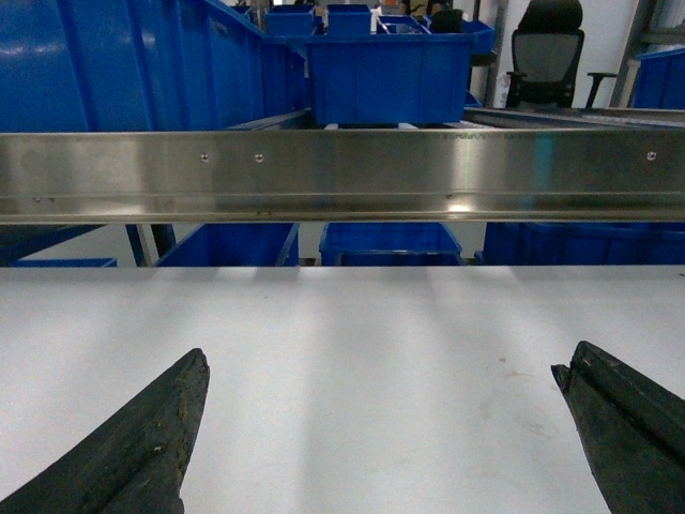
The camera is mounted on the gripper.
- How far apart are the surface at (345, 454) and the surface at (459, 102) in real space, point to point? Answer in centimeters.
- 83.6 cm.
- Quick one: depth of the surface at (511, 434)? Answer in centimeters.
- 34.0 cm.
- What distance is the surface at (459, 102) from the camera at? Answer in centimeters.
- 94.8 cm.
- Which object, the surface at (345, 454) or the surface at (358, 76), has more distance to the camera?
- The surface at (358, 76).
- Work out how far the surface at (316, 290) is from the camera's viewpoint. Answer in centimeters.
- 52.3 cm.
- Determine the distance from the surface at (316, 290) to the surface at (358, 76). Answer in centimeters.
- 58.1 cm.
